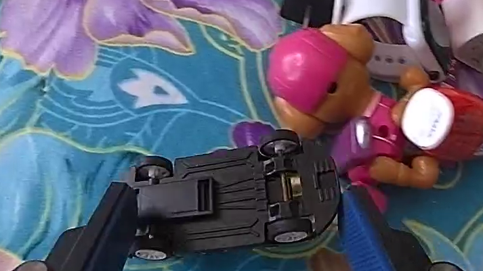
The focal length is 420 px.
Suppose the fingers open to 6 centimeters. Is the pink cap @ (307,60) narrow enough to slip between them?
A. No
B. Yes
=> B
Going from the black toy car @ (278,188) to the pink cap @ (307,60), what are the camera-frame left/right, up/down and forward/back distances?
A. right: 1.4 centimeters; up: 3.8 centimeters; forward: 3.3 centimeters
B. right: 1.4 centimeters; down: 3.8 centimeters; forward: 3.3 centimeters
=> A
